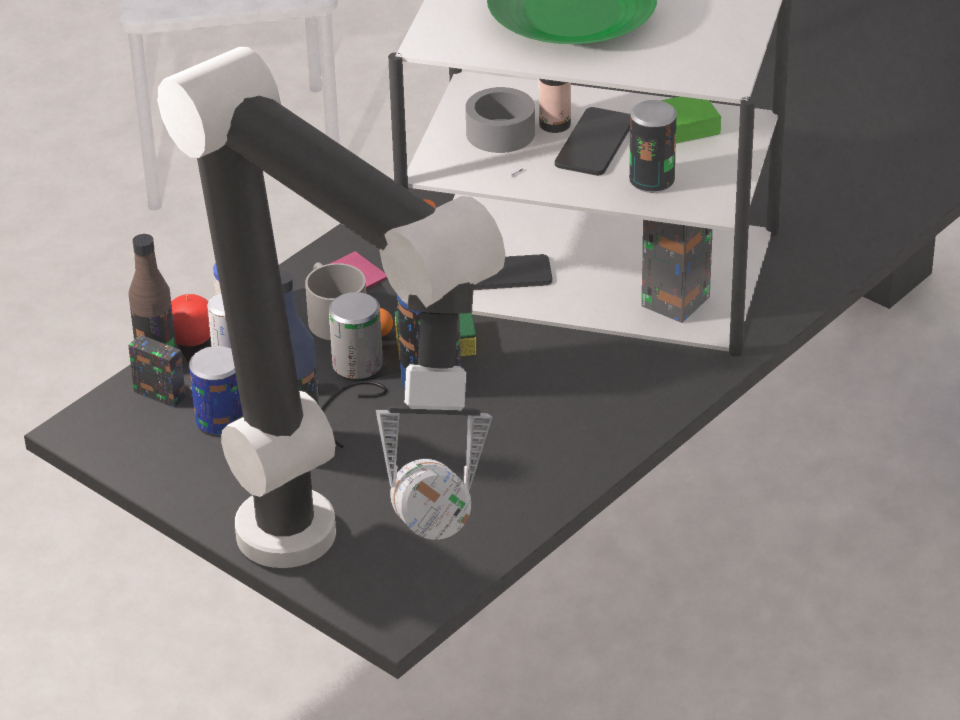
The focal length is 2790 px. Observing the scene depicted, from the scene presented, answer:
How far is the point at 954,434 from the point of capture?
5204 mm

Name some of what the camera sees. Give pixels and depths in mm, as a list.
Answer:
- phone [594, 141]: 4120 mm

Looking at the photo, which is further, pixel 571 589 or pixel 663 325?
pixel 571 589

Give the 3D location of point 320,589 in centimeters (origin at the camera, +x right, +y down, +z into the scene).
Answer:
(-21.3, 30.7, 372.6)

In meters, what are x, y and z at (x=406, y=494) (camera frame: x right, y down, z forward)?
(-0.088, 0.161, 3.343)

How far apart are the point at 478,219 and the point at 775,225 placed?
1065 mm

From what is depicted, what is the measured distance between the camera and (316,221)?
5.769 metres

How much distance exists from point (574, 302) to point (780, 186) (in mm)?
373

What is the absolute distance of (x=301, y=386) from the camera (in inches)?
151.33

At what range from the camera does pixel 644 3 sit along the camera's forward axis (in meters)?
3.988

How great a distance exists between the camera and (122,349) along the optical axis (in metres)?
5.452

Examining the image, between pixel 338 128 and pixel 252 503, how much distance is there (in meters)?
2.068

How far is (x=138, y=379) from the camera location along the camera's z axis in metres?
4.034

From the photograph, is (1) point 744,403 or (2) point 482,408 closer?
(2) point 482,408

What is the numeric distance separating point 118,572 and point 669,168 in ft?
4.826

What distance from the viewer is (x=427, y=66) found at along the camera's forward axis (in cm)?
621.6

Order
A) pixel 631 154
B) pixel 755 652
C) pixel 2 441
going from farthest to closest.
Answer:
1. pixel 2 441
2. pixel 755 652
3. pixel 631 154

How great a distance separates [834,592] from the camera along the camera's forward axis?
488.2 centimetres
